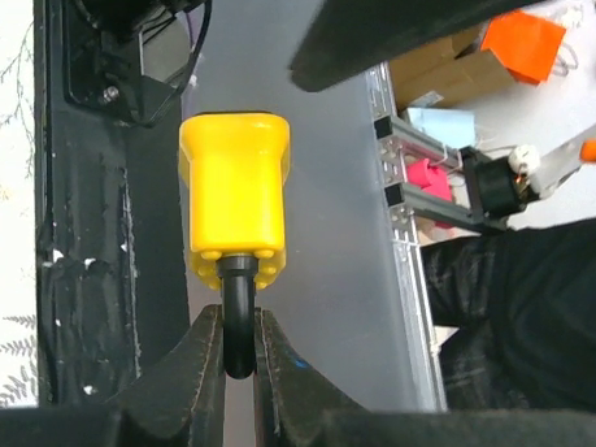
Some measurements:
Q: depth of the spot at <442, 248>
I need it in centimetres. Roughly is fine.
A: 105
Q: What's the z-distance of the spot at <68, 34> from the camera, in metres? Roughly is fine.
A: 0.40
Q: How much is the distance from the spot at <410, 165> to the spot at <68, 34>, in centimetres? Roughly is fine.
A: 58
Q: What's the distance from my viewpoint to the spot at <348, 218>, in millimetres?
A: 668
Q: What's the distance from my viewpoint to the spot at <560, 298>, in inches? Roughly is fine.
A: 34
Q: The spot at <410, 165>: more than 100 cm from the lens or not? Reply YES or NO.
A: NO
